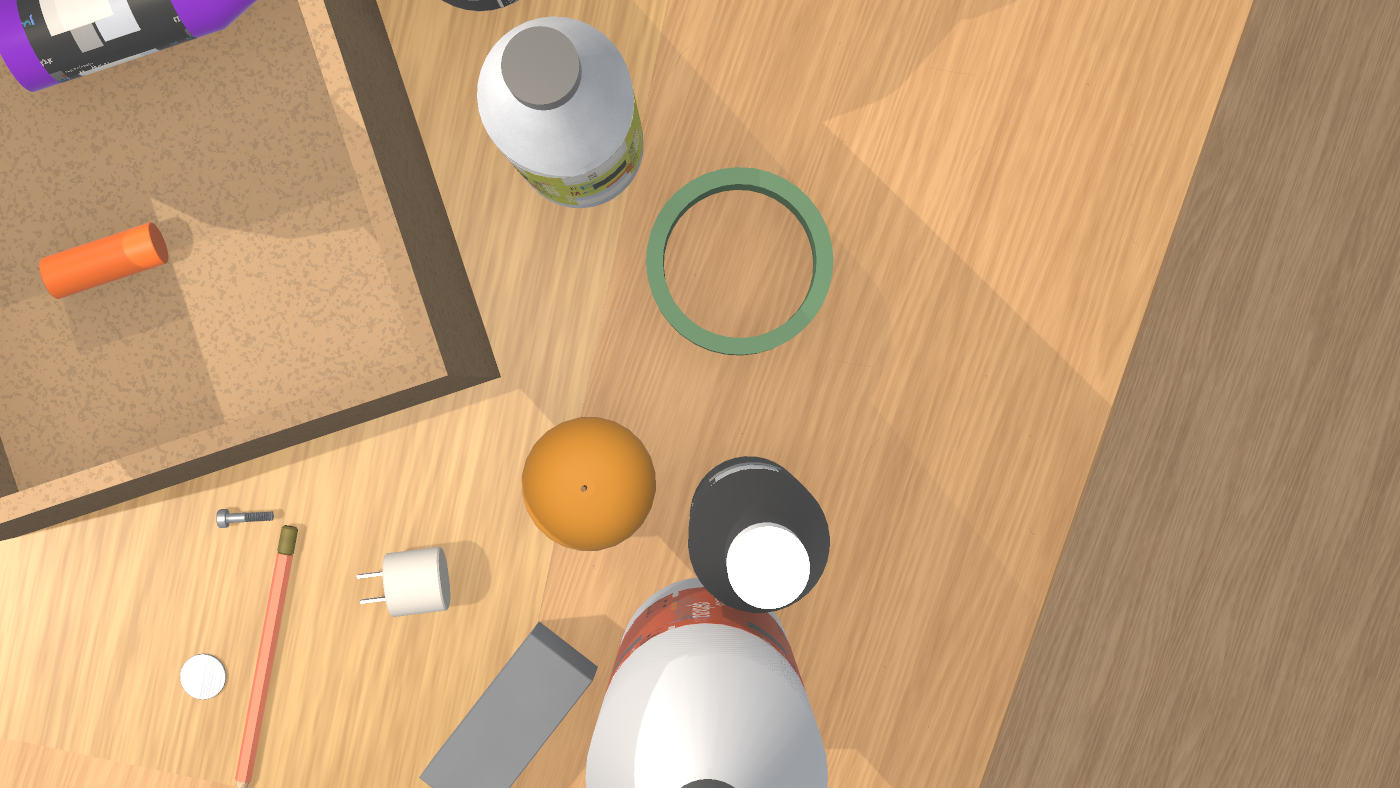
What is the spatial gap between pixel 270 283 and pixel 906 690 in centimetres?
38.4

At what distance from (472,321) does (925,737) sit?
311mm

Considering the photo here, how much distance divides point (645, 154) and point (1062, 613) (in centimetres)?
92.6

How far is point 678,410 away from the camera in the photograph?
80.4cm

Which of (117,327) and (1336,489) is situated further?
(1336,489)

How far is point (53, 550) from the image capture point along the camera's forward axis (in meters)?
0.80

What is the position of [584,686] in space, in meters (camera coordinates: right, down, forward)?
(-0.056, 0.142, 0.765)

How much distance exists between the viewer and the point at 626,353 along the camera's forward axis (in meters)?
0.80

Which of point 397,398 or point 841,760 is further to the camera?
point 841,760

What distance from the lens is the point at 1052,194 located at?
80.3cm

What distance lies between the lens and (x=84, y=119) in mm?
799

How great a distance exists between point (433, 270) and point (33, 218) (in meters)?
0.25

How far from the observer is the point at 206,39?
31.46 inches

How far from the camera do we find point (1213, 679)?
5.157 ft

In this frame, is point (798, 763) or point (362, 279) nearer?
point (798, 763)

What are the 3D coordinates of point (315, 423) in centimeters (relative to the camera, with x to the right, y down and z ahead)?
(-16.2, 1.2, 66.5)

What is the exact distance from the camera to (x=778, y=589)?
22.56 inches
